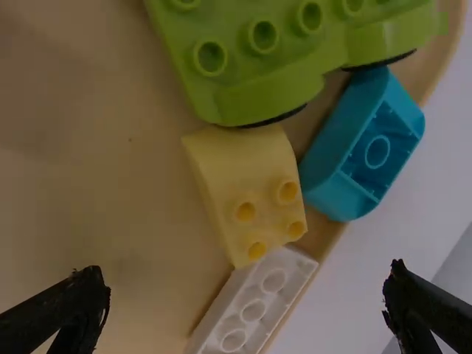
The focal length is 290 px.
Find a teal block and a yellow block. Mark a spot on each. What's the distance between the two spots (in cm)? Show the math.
Teal block: at (339, 147), depth ≈ 10.6 cm
Yellow block: at (222, 173), depth ≈ 9.1 cm
Offset in the image plane ≈ 4.3 cm
Depth offset = 10.6 - 9.1 = 1.5 cm
Total distance = sqrt(offset in the image plane^2 + depth offset^2) = sqrt(4.3^2 + 1.5^2) = 4.6 cm
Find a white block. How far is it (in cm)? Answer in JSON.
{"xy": [251, 296], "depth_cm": 12.2}
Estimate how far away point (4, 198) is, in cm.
8.4
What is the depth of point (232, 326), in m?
0.12
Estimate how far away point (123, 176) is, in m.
0.10
